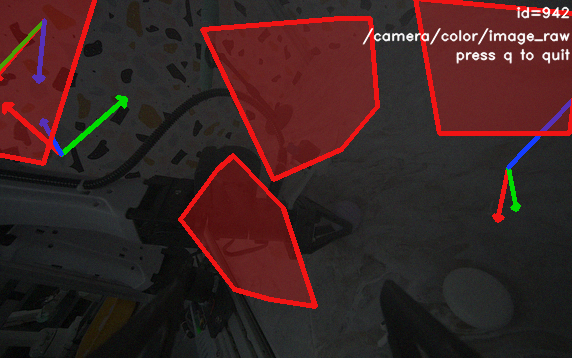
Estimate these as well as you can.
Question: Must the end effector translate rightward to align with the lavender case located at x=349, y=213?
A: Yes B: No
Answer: A

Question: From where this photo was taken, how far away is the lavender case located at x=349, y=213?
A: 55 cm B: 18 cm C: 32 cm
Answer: C

